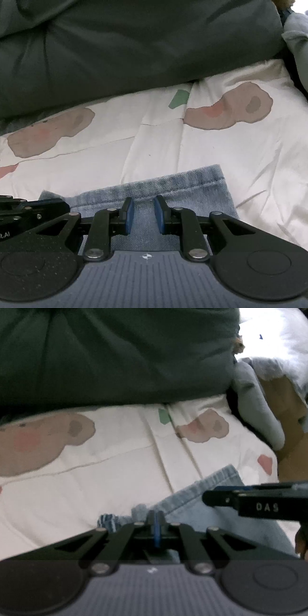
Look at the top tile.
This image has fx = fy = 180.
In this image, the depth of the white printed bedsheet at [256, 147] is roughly 21.0 cm.
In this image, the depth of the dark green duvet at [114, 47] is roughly 24.0 cm.
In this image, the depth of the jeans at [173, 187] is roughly 14.1 cm.
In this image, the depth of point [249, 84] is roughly 25.2 cm.
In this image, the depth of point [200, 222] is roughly 8.6 cm.
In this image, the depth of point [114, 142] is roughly 22.7 cm.
